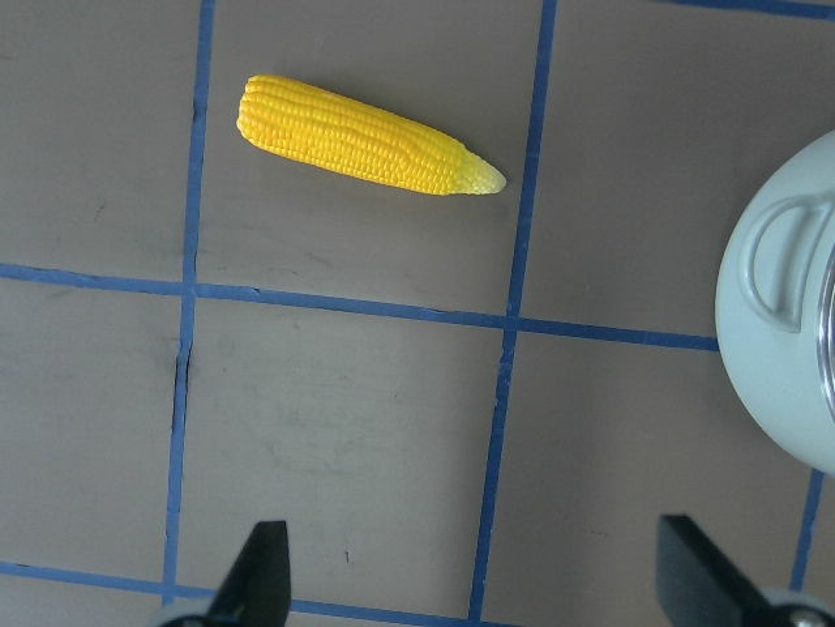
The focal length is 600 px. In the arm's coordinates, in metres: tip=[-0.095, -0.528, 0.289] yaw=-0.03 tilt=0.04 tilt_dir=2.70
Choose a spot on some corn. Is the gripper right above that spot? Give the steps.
Corn: at (296, 120)
Going straight down, the gripper lands at: (452, 358)
Gap right in the picture ≈ -0.099 m
Gap up in the picture ≈ 0.162 m
Picture right, in the arm's axes = (cos(yaw), sin(yaw)) = (cos(-0.03), sin(-0.03)) = (1.000, -0.030)
Picture up, in the arm's axes = (-sin(yaw), cos(yaw)) = (0.030, 1.000)
Move = gap right × picture right + gap up × picture up = -0.099 × (1.000, -0.030) + 0.162 × (0.030, 1.000) = (-0.094, 0.165) m
New position = tip + move = (-0.095, -0.528) + (-0.094, 0.165) = (-0.189, -0.363) m
Distance to move = √((-0.094)² + 0.165²) = 0.190 m
Lined up (within 0.02 m)? 0.190 ≥ 0.02, so no
